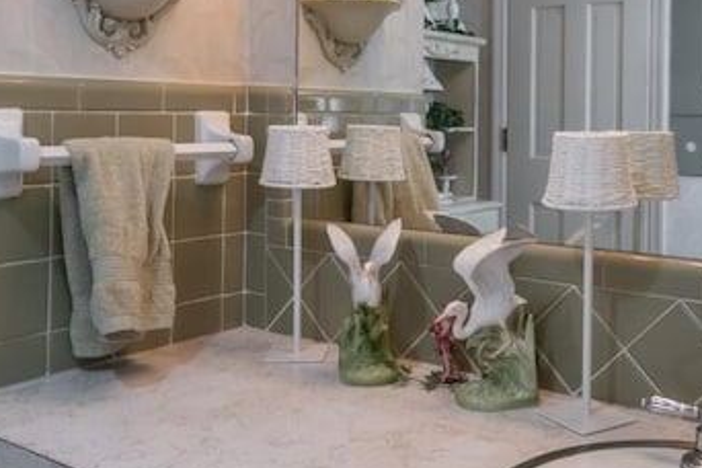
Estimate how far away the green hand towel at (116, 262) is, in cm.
142.6
